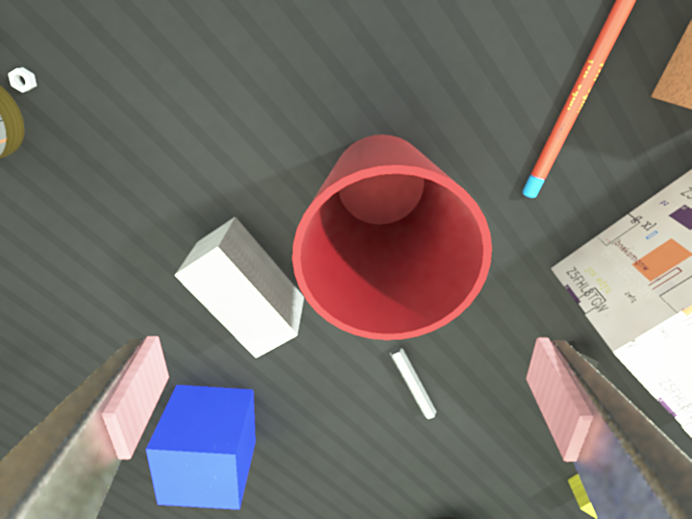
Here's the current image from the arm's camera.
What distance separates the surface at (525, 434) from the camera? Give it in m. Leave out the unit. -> 0.356
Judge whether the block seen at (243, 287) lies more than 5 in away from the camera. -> yes
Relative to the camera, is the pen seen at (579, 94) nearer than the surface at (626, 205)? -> yes
